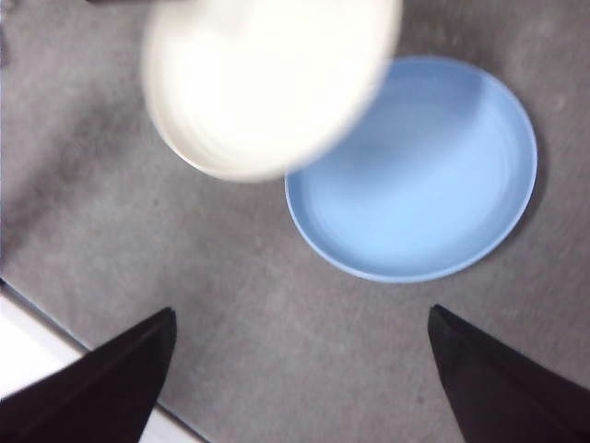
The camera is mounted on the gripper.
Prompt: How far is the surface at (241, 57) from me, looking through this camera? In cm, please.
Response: Estimated at 33.5 centimeters.

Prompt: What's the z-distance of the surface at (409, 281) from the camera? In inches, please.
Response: I'd estimate 12.3 inches.

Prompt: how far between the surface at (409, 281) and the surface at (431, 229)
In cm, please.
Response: Just about 5.0 centimeters.

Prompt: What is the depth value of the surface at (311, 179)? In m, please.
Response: 0.379 meters, roughly.

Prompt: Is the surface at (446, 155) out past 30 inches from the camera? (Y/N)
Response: N

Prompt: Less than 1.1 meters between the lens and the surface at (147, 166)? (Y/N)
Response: Y

